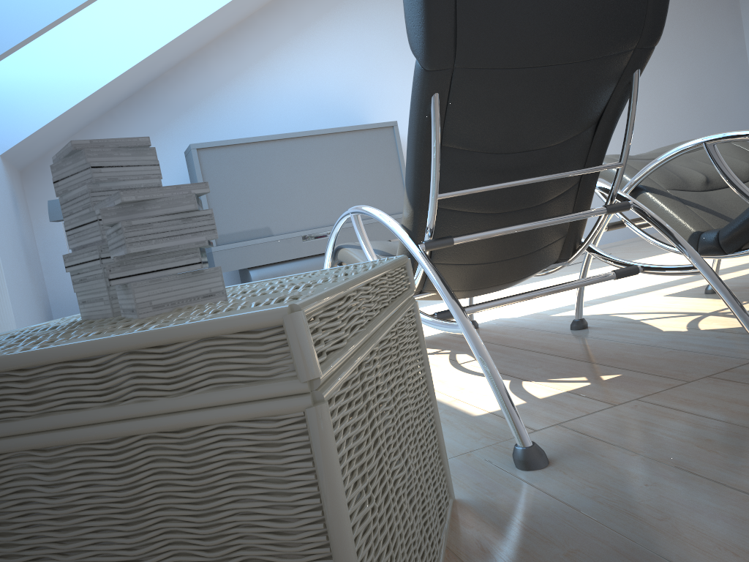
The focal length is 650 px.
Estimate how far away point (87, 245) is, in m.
1.07
